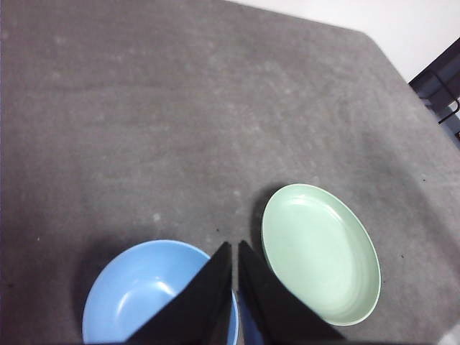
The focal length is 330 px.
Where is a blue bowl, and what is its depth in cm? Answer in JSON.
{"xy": [149, 273], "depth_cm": 33.5}
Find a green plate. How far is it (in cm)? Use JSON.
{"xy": [318, 248], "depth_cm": 47.2}
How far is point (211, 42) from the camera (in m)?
0.634
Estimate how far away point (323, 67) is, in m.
0.807
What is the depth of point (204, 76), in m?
0.570
